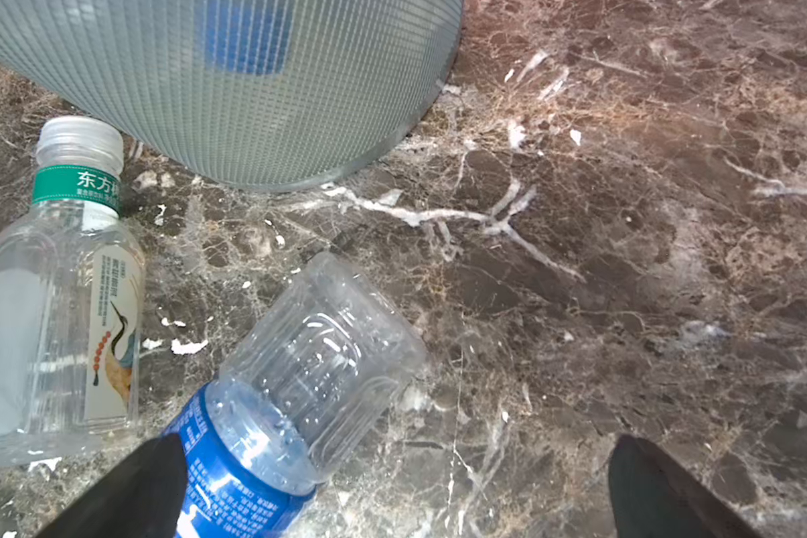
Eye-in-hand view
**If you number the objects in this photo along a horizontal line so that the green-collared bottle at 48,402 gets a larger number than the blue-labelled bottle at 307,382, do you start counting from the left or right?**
right

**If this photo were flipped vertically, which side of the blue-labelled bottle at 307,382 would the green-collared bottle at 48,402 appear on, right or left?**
left

